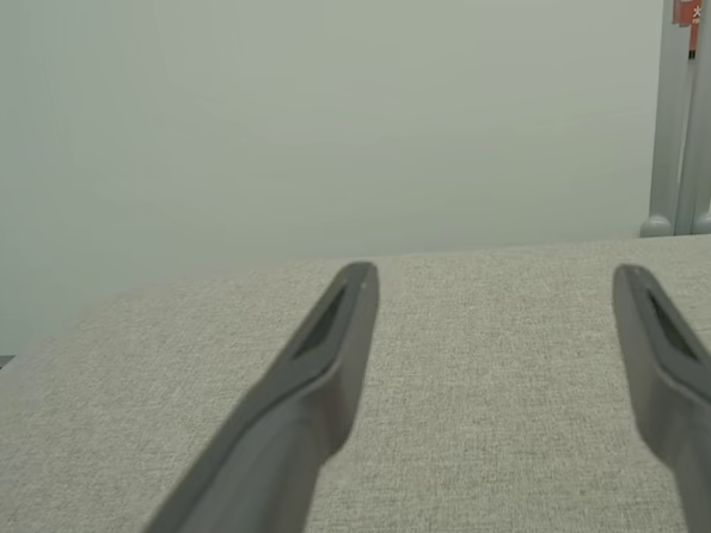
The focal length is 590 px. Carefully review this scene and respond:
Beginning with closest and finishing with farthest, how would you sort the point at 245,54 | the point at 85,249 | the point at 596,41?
the point at 596,41 → the point at 245,54 → the point at 85,249

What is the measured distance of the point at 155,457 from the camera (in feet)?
0.962

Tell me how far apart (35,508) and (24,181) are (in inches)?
24.32

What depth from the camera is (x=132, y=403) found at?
335 mm

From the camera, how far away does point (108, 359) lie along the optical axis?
38.2 cm

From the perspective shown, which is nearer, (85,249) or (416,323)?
(416,323)

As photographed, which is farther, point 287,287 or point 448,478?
point 287,287

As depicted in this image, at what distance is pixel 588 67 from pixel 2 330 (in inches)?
34.65

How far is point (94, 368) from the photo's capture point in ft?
1.235

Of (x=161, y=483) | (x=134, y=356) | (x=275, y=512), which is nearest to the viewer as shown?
(x=275, y=512)

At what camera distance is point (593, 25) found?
22.59 inches

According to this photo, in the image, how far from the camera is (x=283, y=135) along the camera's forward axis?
2.316 ft

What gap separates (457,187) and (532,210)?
98 mm

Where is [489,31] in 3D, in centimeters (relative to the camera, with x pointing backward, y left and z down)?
(-59.9, -14.1, -25.1)

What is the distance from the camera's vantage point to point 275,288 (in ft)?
1.378

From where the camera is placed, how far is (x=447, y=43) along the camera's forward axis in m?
0.615

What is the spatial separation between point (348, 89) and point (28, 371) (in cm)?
41.6

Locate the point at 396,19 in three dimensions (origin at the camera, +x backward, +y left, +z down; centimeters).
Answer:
(-61.4, -4.3, -26.2)

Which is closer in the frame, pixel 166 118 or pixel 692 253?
pixel 692 253

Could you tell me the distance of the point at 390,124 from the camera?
26.54 inches

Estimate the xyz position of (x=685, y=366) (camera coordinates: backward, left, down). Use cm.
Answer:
(-7.7, -4.7, 1.5)

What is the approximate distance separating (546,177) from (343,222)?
0.258 meters

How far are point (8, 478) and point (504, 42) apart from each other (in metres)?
0.552
